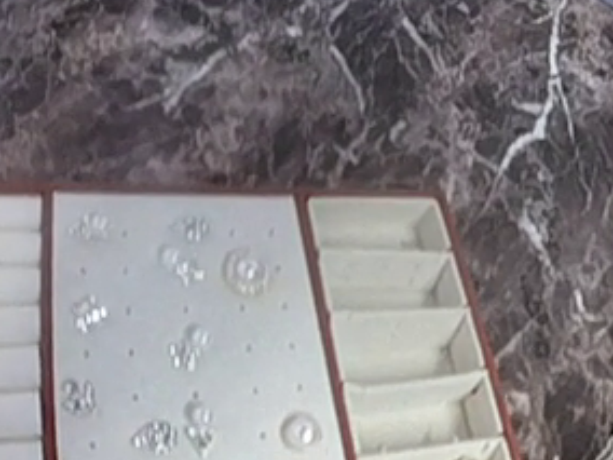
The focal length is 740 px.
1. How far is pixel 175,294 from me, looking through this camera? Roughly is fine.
~24 centimeters.
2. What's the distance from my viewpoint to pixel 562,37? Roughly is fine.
~42 centimeters.
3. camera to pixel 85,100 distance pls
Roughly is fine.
~30 centimeters.
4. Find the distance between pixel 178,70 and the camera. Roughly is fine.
~32 centimeters.
